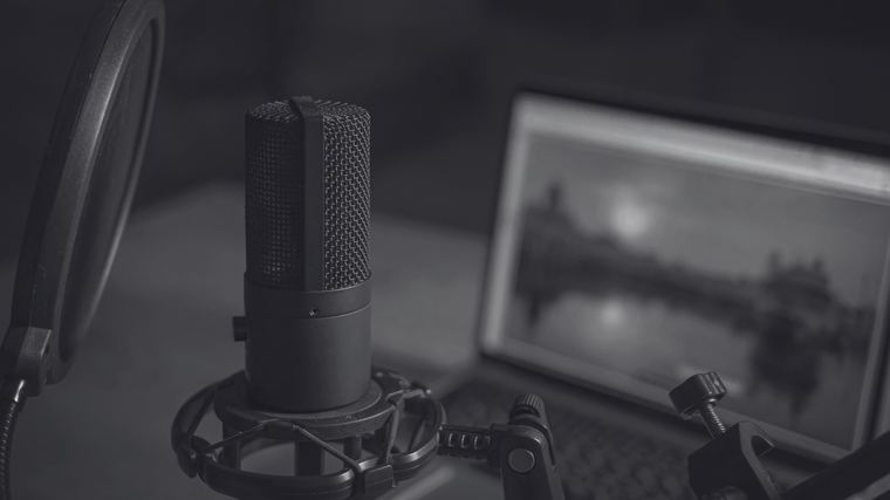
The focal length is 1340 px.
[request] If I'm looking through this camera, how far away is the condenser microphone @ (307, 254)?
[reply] Roughly 0.552 metres.
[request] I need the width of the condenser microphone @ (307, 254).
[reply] 0.050 metres wide.
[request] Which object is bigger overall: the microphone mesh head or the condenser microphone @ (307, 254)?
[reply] bigger is the condenser microphone
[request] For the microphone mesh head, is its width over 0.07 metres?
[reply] no
